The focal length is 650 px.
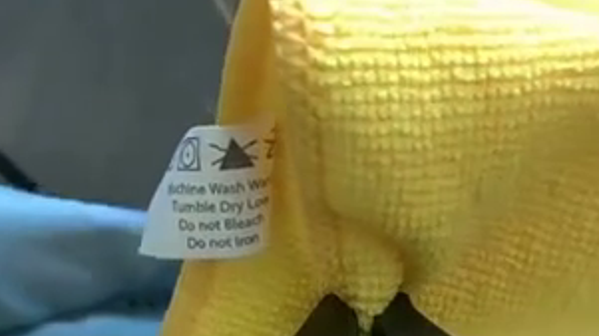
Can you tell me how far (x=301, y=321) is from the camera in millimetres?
112

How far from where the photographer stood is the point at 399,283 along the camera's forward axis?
0.338ft

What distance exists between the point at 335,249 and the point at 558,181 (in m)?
0.04

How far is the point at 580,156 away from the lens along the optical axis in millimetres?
107

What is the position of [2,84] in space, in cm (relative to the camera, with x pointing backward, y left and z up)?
(-146.7, 65.8, 18.3)

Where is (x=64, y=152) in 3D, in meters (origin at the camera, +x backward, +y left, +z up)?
(-1.368, 0.490, 0.031)

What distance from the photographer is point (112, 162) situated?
1304 mm

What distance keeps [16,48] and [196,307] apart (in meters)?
1.49

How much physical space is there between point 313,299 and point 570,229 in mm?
47

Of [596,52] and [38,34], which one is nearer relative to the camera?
[596,52]

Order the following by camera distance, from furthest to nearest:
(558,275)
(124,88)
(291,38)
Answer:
(124,88) > (558,275) > (291,38)

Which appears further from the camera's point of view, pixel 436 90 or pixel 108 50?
pixel 108 50

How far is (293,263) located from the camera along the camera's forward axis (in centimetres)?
10.8

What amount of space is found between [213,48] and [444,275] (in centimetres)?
113.1

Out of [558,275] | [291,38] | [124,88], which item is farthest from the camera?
[124,88]

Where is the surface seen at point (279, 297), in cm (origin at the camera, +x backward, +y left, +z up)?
(-11.2, 0.3, -2.3)

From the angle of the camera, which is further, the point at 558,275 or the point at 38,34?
the point at 38,34

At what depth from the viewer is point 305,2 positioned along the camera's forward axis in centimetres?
9.5

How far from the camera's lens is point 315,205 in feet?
0.32

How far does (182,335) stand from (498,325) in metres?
0.06

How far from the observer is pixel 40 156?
1.40 metres

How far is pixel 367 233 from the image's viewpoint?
10.0cm
